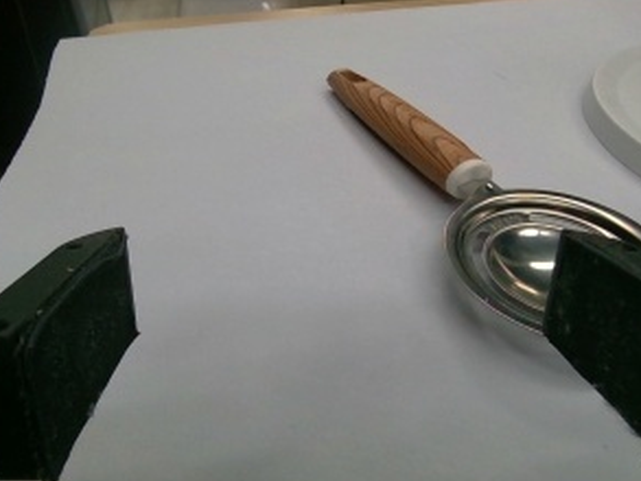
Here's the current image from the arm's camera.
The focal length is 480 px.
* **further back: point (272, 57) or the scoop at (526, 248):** Point (272, 57).
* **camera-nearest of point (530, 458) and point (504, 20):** Point (530, 458).
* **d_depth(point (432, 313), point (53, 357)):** 9.4 cm.
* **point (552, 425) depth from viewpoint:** 13.3 cm.
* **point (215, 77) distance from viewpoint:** 29.3 cm.
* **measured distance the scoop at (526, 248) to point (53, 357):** 14.9 cm.
